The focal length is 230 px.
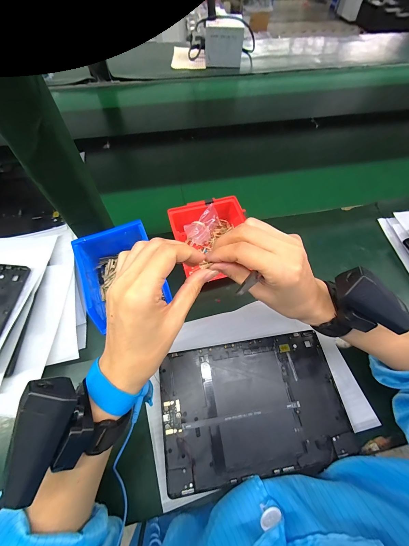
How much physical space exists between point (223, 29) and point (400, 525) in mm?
1115

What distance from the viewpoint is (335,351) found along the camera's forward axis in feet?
1.111

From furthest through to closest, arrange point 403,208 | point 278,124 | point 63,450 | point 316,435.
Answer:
1. point 278,124
2. point 403,208
3. point 316,435
4. point 63,450

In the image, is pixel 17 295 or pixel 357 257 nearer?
pixel 17 295

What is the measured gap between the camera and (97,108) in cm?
77.6

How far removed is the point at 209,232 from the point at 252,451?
32.0cm

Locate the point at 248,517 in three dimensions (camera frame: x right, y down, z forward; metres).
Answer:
(0.039, 0.218, 0.206)

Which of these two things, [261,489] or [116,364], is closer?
[116,364]

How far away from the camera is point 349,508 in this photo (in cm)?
19.2

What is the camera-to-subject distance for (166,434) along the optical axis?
0.942 feet

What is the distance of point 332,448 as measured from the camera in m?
0.285

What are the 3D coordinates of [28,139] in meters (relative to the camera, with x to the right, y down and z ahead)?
(-0.169, -0.128, 0.221)

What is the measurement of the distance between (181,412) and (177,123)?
39.85 inches

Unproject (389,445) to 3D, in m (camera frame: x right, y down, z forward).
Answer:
(0.232, 0.216, 0.289)

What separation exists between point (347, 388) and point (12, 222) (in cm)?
64.1

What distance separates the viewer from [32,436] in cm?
14.8

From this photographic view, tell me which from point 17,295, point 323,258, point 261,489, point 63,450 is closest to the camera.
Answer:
point 63,450

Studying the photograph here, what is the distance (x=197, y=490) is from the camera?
264 millimetres

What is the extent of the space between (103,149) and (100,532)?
67.7 centimetres

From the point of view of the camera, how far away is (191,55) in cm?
83.9

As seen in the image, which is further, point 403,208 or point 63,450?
point 403,208

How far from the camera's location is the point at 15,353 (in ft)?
0.987

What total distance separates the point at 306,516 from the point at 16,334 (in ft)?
1.223
